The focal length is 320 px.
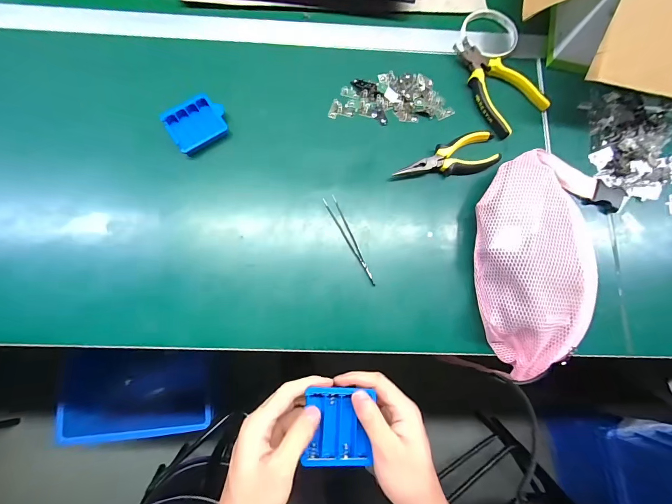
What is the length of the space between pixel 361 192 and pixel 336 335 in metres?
0.196

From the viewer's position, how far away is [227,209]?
1.432 feet

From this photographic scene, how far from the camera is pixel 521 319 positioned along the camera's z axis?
0.376 m

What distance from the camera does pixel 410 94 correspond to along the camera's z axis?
463 mm

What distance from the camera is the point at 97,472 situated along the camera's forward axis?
1.521 m

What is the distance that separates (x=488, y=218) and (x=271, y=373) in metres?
0.828

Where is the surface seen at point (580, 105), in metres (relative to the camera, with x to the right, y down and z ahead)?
(0.363, -0.218, 0.476)

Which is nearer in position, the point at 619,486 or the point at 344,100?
the point at 344,100

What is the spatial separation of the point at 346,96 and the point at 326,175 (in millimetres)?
124

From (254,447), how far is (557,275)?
1.198 feet

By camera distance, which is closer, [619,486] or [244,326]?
[244,326]

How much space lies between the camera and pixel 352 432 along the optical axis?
0.998 ft

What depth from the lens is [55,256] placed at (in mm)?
404

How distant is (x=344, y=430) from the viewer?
30.4cm

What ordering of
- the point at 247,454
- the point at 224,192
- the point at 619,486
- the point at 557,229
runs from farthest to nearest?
the point at 619,486, the point at 224,192, the point at 557,229, the point at 247,454

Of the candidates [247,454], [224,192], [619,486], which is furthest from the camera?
[619,486]

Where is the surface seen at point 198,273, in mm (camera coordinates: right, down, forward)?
(-178, 28, 411)

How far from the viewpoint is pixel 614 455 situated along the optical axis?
841mm

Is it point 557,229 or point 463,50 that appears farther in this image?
point 463,50

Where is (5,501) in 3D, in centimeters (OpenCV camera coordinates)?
(-132.6, 100.2, 128.1)

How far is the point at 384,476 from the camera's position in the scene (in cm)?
28.0

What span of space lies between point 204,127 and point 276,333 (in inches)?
11.51

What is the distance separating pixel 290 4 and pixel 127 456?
6.863ft
